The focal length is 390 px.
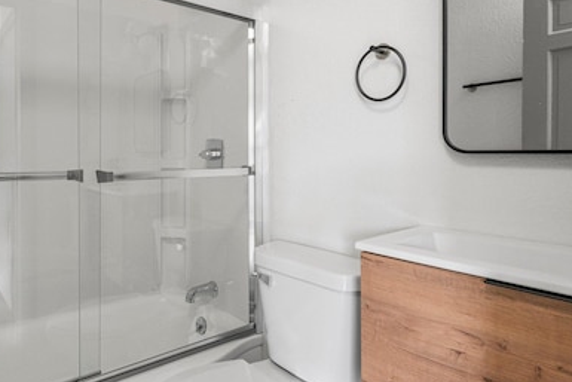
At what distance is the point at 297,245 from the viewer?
5.60 feet

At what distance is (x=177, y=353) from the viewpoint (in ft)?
5.31

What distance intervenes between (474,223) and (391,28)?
69 centimetres

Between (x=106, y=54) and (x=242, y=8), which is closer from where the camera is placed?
(x=106, y=54)

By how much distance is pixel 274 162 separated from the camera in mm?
1883

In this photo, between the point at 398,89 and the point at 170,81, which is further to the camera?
the point at 170,81

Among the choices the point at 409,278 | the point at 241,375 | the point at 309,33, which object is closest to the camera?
the point at 409,278

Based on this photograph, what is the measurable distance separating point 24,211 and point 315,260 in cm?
129

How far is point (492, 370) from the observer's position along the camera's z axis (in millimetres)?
946

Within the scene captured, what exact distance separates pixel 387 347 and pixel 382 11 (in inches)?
42.8

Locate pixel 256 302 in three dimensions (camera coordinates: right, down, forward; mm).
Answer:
(-158, 517, 1900)

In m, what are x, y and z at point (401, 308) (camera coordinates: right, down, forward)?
(0.28, 0.29, 1.09)

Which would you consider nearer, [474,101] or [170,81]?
[474,101]

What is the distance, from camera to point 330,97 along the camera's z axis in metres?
1.61

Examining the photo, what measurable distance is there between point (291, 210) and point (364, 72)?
26.4 inches

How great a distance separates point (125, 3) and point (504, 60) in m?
1.33

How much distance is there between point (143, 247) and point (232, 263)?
1.45ft

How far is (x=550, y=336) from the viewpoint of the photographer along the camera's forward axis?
87cm

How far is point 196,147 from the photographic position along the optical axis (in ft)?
5.94

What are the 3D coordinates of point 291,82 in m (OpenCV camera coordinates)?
(0.01, -0.49, 1.75)

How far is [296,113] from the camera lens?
1.75 metres

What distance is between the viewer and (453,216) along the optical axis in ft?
4.30

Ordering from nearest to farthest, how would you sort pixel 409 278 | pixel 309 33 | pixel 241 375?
pixel 409 278 < pixel 241 375 < pixel 309 33
